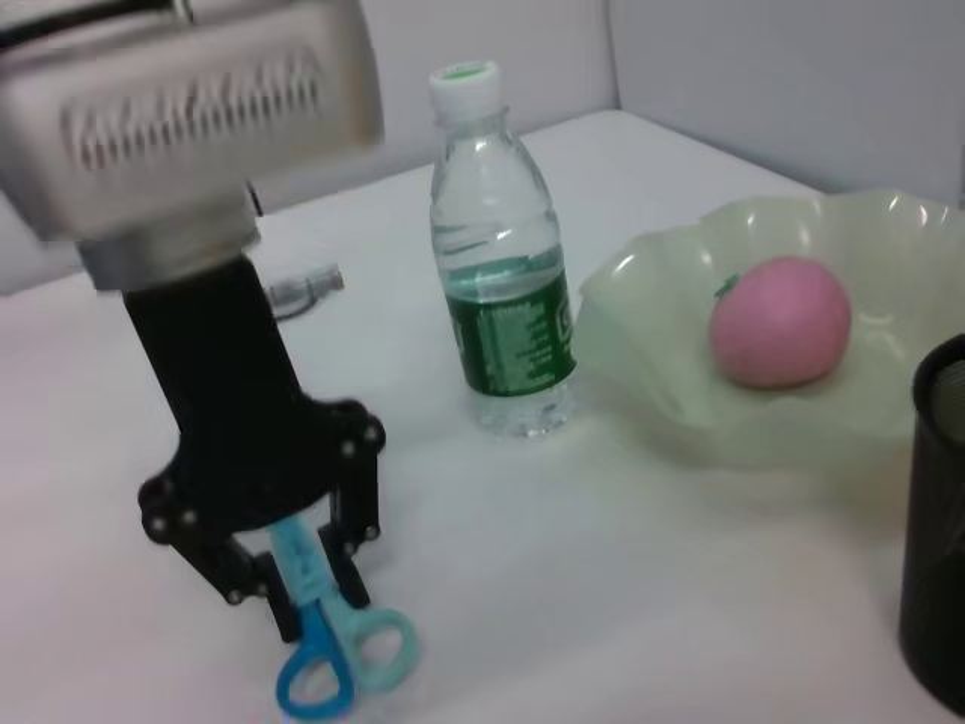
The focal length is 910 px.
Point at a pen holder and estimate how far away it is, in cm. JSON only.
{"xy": [932, 589], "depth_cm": 28.2}
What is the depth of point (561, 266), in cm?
43.0
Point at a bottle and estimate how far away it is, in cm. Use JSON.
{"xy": [498, 249], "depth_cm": 40.7}
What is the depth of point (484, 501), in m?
0.43
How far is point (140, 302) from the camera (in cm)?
27.4
